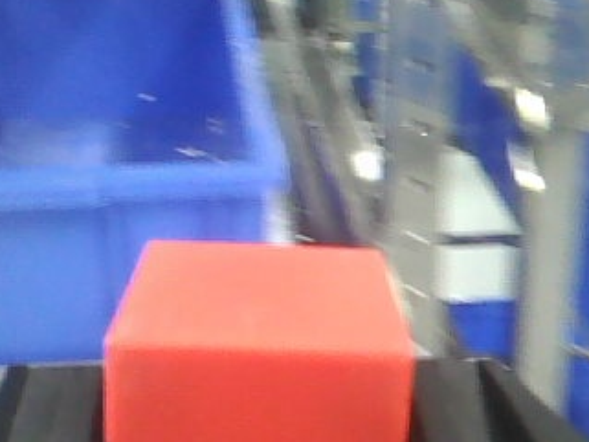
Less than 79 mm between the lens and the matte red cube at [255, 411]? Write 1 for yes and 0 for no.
0

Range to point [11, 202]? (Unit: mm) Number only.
553

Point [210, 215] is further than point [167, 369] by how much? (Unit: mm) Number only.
490

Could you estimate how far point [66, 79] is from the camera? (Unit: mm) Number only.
999

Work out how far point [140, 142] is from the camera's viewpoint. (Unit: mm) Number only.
984

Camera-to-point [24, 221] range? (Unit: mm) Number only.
573

